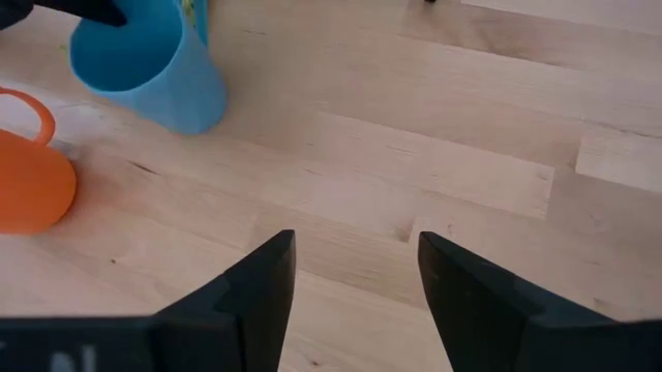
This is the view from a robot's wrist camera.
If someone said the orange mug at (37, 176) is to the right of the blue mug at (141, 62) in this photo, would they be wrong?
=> yes
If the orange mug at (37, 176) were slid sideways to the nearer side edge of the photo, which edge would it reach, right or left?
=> left
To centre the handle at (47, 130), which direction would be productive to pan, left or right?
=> left
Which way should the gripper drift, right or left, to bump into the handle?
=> left
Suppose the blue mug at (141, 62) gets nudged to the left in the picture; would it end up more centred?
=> no
